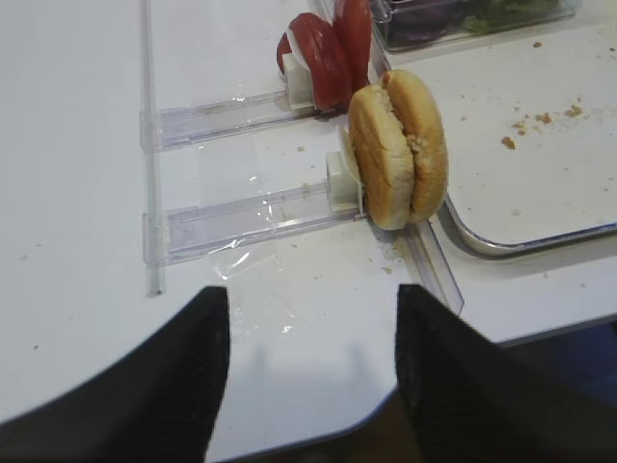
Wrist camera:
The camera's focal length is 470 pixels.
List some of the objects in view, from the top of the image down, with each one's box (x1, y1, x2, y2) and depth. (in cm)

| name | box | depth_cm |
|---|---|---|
| red tomato slice | [334, 0, 372, 92] | 32.9 |
| clear plastic container | [142, 0, 463, 313] | 35.8 |
| red tomato slice | [289, 13, 353, 110] | 33.7 |
| metal tray | [404, 22, 617, 256] | 35.9 |
| white plastic holder | [282, 29, 314, 110] | 35.1 |
| red tomato slice | [277, 33, 291, 75] | 36.9 |
| white plastic holder | [326, 125, 364, 217] | 30.0 |

